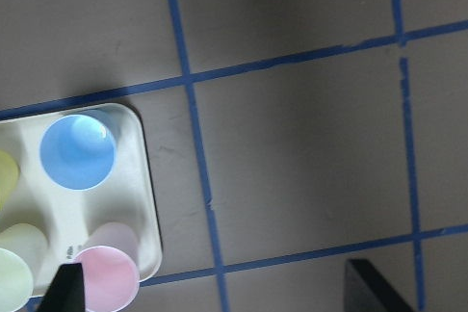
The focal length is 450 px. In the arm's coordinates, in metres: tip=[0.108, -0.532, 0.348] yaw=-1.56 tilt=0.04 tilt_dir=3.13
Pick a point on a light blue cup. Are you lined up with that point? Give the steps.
Light blue cup: pixel (79, 143)
Where the gripper would land: (190, 116)
Offset right in the image ≈ -0.124 m
Offset up in the image ≈ -0.025 m
Image right, in the arm's axes = (cos(yaw), sin(yaw)) = (cos(-1.56), sin(-1.56)) = (0.011, -1.000)
Image up, in the arm's axes = (-sin(yaw), cos(yaw)) = (1.000, 0.011)
Move = offset right × image right + offset up × image up = -0.124 × (0.011, -1.000) + (-0.025) × (1.000, 0.011) = (-0.026, 0.124) m
Goal = tip + move = (0.108, -0.532) + (-0.026, 0.124) = (0.082, -0.408) m
Distance to move = √((-0.026)² + 0.124²) = 0.127 m
Lined up (within 0.02 m)? 0.127 ≥ 0.02, so no
